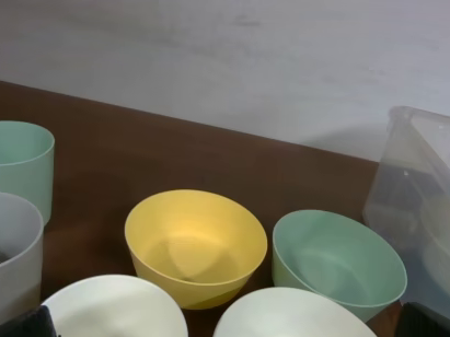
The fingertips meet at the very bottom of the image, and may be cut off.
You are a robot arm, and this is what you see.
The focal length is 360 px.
Distance from the claw tips to the yellow bowl at <196, 235> is estimated at 26.6 cm.
